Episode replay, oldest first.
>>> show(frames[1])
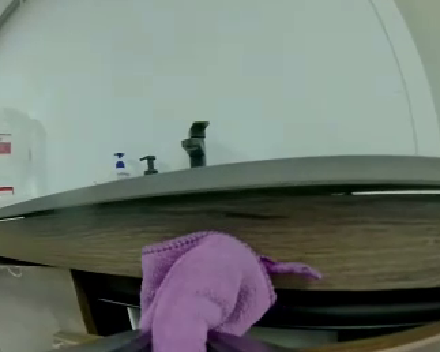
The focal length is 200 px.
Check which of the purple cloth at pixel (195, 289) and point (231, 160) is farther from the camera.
point (231, 160)

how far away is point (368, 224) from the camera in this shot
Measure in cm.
9.8 cm

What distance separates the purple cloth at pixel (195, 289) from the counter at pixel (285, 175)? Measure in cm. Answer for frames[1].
6.7 cm

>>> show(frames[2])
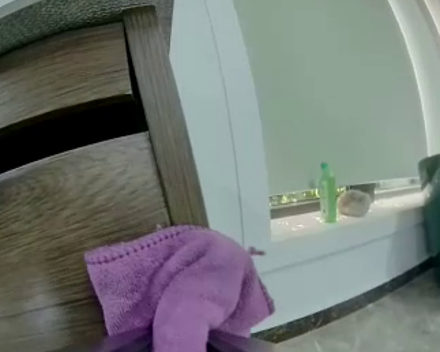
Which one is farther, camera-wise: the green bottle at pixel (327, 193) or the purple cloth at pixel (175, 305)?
the green bottle

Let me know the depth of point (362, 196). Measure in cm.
88.0 cm

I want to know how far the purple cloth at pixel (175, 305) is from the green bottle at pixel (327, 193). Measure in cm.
87.3 cm

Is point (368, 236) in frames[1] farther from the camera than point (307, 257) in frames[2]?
no

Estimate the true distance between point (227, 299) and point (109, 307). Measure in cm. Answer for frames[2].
6.5 cm

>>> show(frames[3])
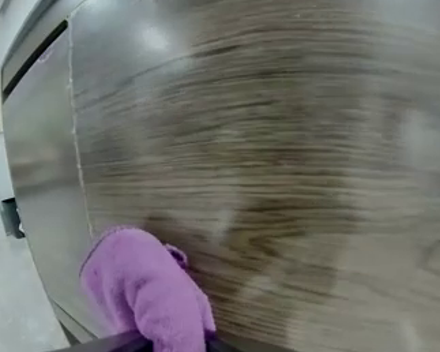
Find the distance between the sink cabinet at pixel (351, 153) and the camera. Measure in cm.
6.8 cm

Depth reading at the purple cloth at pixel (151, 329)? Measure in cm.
7.2 cm

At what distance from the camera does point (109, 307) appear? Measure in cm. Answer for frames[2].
8.5 cm

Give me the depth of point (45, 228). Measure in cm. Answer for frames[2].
7.5 cm

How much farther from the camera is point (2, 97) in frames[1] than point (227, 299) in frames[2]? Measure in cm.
95.0 cm

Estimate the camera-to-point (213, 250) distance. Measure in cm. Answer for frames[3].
8.9 cm

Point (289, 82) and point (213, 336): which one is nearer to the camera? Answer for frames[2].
point (213, 336)

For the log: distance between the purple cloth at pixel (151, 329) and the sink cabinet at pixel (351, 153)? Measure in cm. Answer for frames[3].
10.6 cm

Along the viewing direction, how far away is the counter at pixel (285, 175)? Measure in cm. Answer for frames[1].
9.6 cm

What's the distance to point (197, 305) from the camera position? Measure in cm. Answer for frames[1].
8.2 cm

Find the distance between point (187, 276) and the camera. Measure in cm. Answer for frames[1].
9.0 cm

